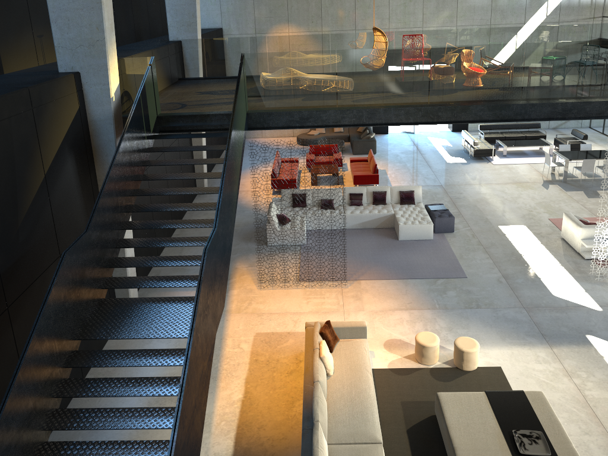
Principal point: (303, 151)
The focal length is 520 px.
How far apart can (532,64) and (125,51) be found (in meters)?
9.75

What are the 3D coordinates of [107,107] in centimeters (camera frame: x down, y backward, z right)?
(-77, -894, -338)

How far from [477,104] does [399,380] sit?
509 centimetres

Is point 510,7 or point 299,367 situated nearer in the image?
point 299,367

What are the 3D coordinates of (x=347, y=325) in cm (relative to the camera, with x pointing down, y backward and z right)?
(291, -873, 73)

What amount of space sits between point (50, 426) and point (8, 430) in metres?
0.77

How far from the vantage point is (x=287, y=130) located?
912 inches

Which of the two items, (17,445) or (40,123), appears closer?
(17,445)

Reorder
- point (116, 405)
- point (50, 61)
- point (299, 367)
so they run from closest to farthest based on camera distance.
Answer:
point (116, 405)
point (299, 367)
point (50, 61)

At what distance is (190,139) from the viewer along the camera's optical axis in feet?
52.5

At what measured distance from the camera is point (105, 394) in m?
6.00

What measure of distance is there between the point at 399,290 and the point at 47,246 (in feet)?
22.1

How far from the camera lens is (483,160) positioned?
19031 millimetres

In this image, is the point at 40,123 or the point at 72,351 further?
the point at 40,123

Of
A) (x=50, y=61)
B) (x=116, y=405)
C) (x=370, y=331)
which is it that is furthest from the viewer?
(x=50, y=61)

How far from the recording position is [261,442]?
7227 millimetres

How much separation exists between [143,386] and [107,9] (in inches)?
231

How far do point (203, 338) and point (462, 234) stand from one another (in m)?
8.92

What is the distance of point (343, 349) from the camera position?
847 centimetres

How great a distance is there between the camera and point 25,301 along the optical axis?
697 cm

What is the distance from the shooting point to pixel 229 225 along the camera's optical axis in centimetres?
780

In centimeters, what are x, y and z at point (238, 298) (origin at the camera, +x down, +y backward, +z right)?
(304, -1076, -135)

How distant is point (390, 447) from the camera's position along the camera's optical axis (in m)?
7.05
